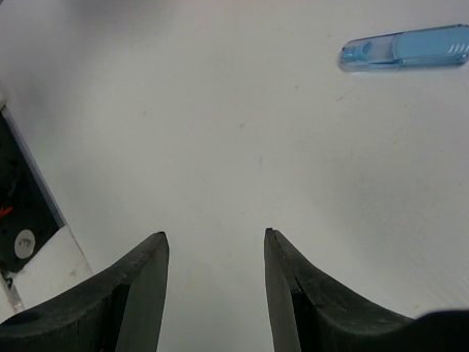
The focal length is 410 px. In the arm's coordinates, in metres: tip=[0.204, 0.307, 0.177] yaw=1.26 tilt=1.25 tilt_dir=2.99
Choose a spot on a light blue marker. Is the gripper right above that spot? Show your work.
Light blue marker: at (445, 46)
Where the gripper would land: (323, 283)
Offset right in the image: about 0.099 m
Offset up in the image: about 0.142 m
Image right, in the arm's axes = (cos(yaw), sin(yaw)) = (cos(1.26), sin(1.26)) = (0.306, 0.952)
Image up, in the arm's axes = (-sin(yaw), cos(yaw)) = (-0.952, 0.306)
Move = offset right * image right + offset up * image up = 0.099 * (0.306, 0.952) + 0.142 * (-0.952, 0.306) = (-0.105, 0.138) m
Target = tip + move = (0.204, 0.307) + (-0.105, 0.138) = (0.099, 0.445) m
Distance to move = sqrt((-0.105)^2 + 0.138^2) = 0.173 m
Lined up (within 0.02 m)? 0.173 >= 0.02, so no
